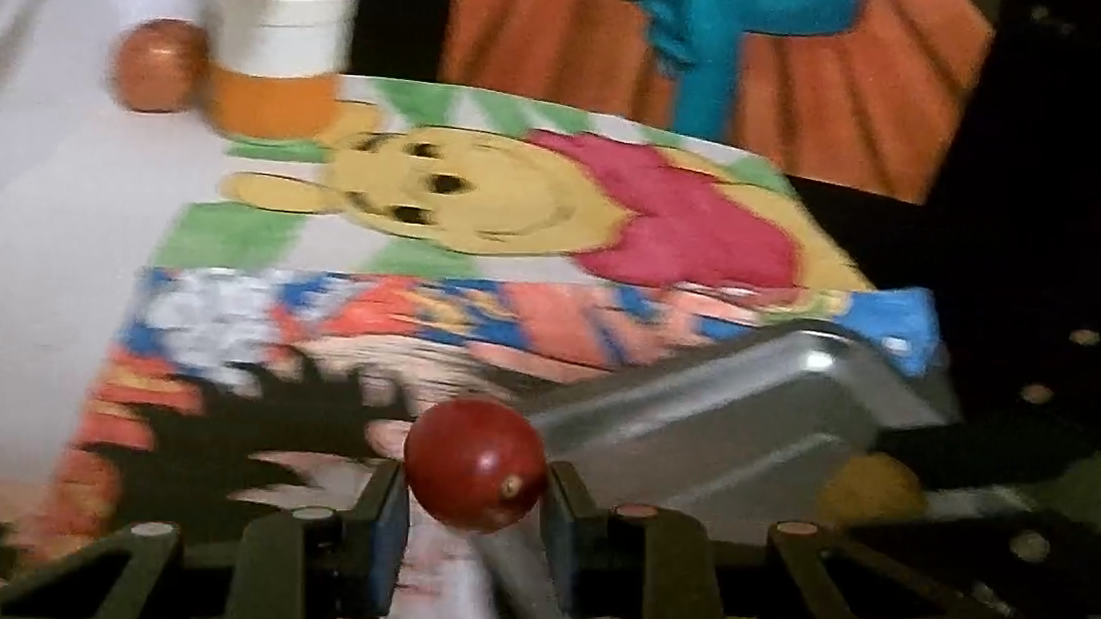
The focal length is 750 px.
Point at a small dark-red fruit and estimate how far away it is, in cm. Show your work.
Position in the image: (477, 477)
Edges: (458, 398), (492, 533)
Size in pixels = sqrt((492 - 458)^2 + (533 - 398)^2) = 139 px
Real size ≈ 2.9 cm
Depth = focal length * real size / size in pixels = 750 * 2.9 / 139 = 15.6 cm
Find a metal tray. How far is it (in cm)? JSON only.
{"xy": [727, 420], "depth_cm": 27.4}
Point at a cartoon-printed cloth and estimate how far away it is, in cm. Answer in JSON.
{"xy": [268, 390], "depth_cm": 25.8}
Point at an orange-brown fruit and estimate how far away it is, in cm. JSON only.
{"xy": [160, 66], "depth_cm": 41.2}
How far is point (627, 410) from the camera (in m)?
0.265
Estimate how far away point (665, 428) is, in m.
0.268
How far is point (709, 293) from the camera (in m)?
0.324
